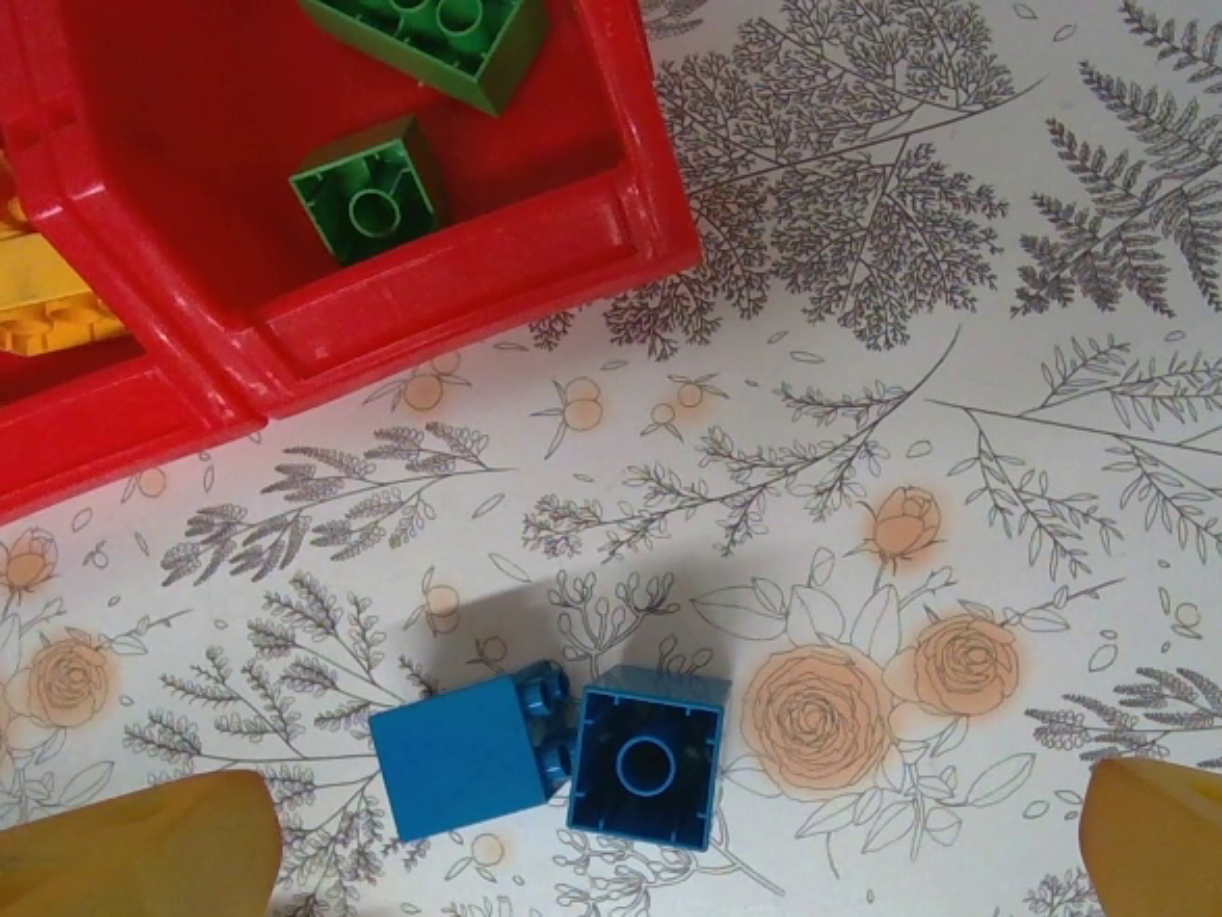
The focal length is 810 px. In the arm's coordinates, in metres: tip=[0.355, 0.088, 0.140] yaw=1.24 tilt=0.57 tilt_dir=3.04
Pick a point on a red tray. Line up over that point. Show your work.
Red tray: at (416, 312)
Going straight down, the gripper lands at: (740, 692)
Error right in the image ~ -0.075 m
Error up in the image ~ 0.094 m
Image right, in the arm's axes = (cos(yaw), sin(yaw)) = (cos(1.24), sin(1.24)) = (0.325, 0.946)
Image up, in the arm's axes = (-sin(yaw), cos(yaw)) = (-0.946, 0.325)
Move = error right * image right + error up * image up = -0.075 * (0.325, 0.946) + 0.094 * (-0.946, 0.325) = (-0.113, -0.040) m
New position = tip + move = (0.355, 0.088) + (-0.113, -0.040) = (0.242, 0.048) m
Distance to move = sqrt((-0.113)**2 + (-0.040)**2) = 0.120 m
Lined up to begin with (within 0.02 m)? 0.120 >= 0.02, so no
